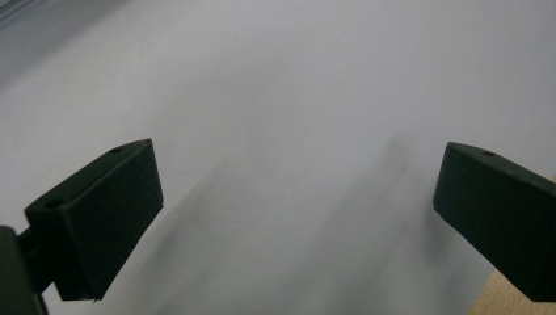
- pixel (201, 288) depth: 4.0 inches
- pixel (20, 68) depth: 5.5 inches
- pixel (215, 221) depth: 4.3 inches
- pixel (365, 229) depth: 4.2 inches
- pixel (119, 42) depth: 5.7 inches
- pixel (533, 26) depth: 5.5 inches
